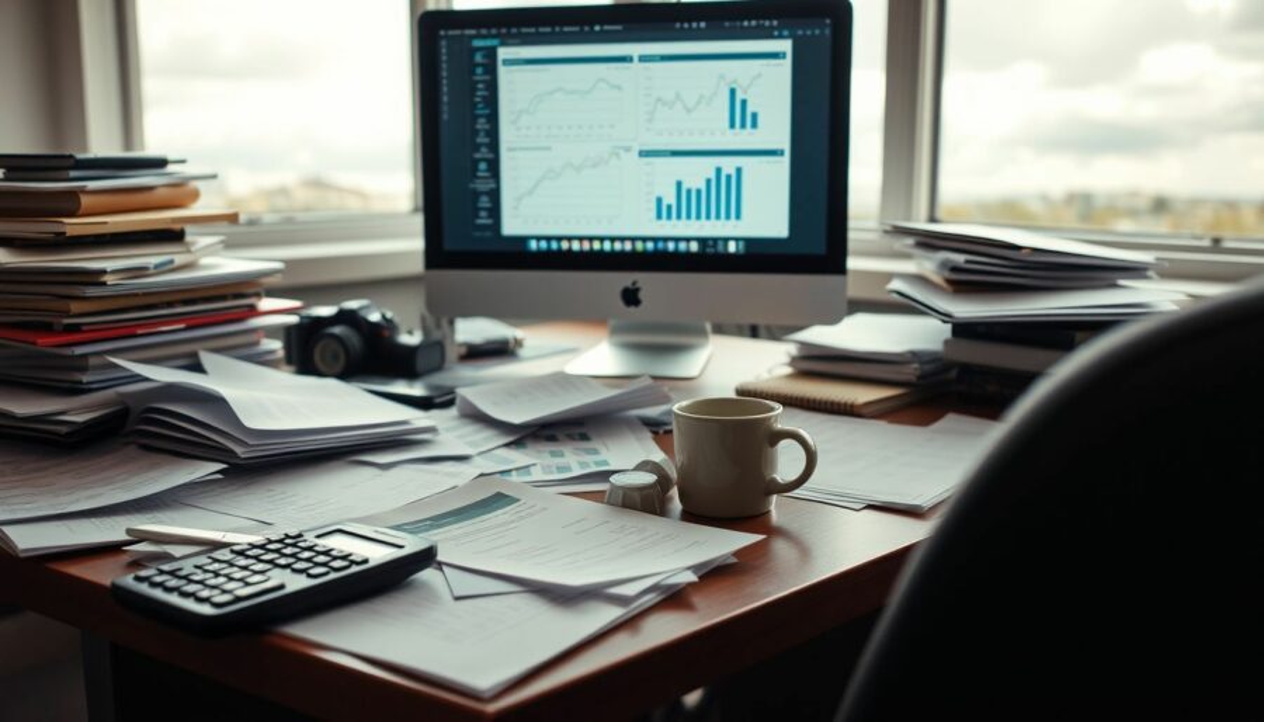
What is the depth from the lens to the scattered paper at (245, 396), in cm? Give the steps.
Edge pixels: (110, 357), (409, 421)
Actual span parallel to the image plane ≈ 31.1 cm
Span in the image = √((409 − 110)² + (421 − 357)²) = 306 px
Focal length ≈ 1170 px
Distance = focal length × actual span / span in the image = 1170 × 31.1 / 306 = 118.9 cm
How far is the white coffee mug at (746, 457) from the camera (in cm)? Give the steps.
Edge pixels: (673, 457), (817, 457)
Actual span parallel to the image plane ≈ 11.8 cm
Span in the image = 817 − 673 = 144 px
Distance = focal length × actual span / span in the image = 1170 × 11.8 / 144 = 95.9 cm
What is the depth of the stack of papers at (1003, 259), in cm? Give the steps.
Edge pixels: (895, 235), (1154, 257)
Actual span parallel to the image plane ≈ 31.3 cm
Span in the image = √((1154 − 895)² + (257 − 235)²) = 260 px
Distance = focal length × actual span / span in the image = 1170 × 31.3 / 260 = 140.8 cm
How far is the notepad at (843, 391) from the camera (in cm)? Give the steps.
Edge pixels: (738, 384), (911, 404)
Actual span parallel to the image plane ≈ 20.6 cm
Span in the image = √((911 − 738)² + (404 − 384)²) = 174 px
Distance = focal length × actual span / span in the image = 1170 × 20.6 / 174 = 138.5 cm
